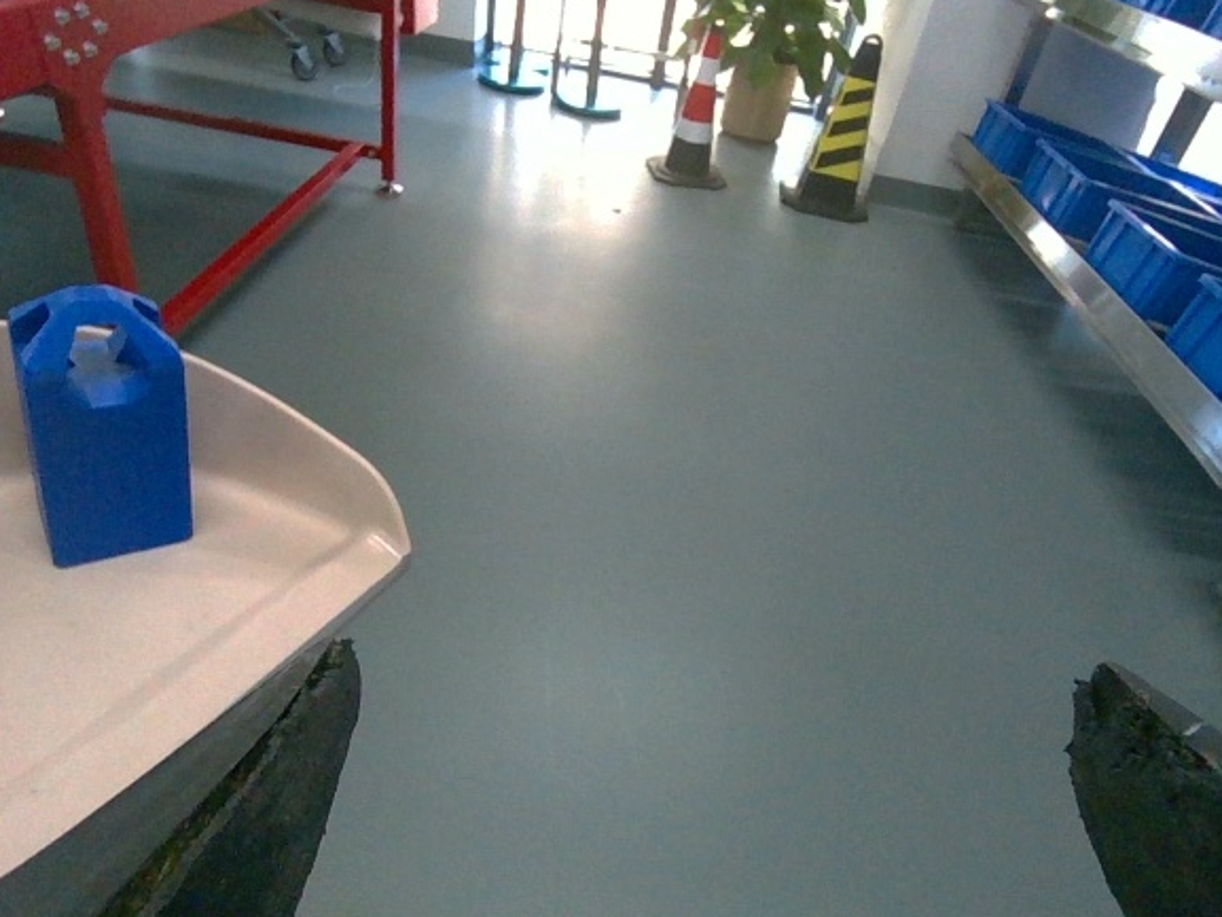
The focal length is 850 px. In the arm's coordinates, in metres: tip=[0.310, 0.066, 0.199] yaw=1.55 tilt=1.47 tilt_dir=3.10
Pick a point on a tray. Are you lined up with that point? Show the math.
Tray: pixel (191, 621)
Spot straight below the gripper: below the picture
Error right in the picture: about -0.135 m
Error up in the picture: about 0.120 m
Picture right, in the arm's axes = (cos(yaw), sin(yaw)) = (cos(1.55), sin(1.55)) = (0.021, 1.000)
Picture up, in the arm's axes = (-sin(yaw), cos(yaw)) = (-1.000, 0.021)
Move = error right * picture right + error up * picture up = -0.135 * (0.021, 1.000) + 0.120 * (-1.000, 0.021) = (-0.123, -0.132) m
New position = tip + move = (0.310, 0.066) + (-0.123, -0.132) = (0.187, -0.066) m
Distance to move = sqrt((-0.123)^2 + (-0.132)^2) = 0.180 m
Lined up (within 0.02 m)? 0.180 >= 0.02, so no
